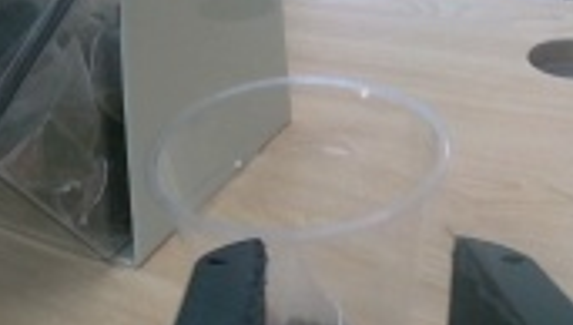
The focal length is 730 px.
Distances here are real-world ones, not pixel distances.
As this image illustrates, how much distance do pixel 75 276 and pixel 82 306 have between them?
0.019 m

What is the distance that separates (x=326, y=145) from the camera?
213 millimetres

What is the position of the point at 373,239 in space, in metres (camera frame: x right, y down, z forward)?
(0.018, 0.016, 0.149)

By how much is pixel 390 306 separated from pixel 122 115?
14.3cm

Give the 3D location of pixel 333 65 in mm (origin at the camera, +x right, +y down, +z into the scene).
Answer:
(27, -54, 424)

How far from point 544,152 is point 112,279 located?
198 millimetres

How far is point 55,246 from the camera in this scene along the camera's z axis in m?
0.299

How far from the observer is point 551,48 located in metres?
0.426

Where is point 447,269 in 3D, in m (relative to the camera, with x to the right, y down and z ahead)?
(0.060, 0.040, 0.270)

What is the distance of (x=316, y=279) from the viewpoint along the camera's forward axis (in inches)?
6.04

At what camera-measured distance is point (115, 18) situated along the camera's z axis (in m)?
0.257

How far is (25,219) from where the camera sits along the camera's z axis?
27.6cm

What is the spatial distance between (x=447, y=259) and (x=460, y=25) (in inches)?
8.80

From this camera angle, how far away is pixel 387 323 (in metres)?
0.173

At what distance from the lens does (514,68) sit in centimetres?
40.1

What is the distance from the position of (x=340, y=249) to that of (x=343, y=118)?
0.063 meters

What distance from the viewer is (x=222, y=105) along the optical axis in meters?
0.199
